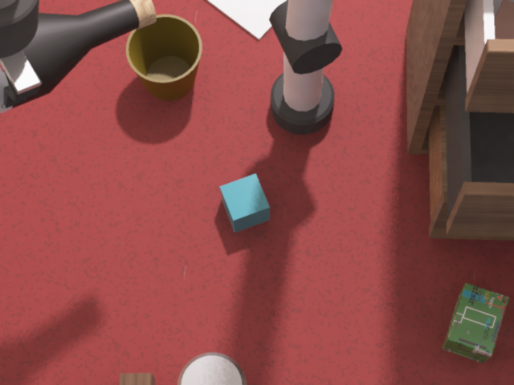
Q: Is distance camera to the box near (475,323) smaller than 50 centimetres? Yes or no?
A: No.
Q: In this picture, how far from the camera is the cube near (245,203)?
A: The cube near (245,203) lies at roughly 125 centimetres from the camera.
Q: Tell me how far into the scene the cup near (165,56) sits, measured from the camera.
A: In this image, the depth of the cup near (165,56) is roughly 135 centimetres.
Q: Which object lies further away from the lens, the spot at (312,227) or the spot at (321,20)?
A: Between the spot at (312,227) and the spot at (321,20), the one lying at greater depth is the spot at (312,227).
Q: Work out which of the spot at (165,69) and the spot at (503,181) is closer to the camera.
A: From the camera's viewpoint, the closer of the spot at (165,69) and the spot at (503,181) is the spot at (503,181).
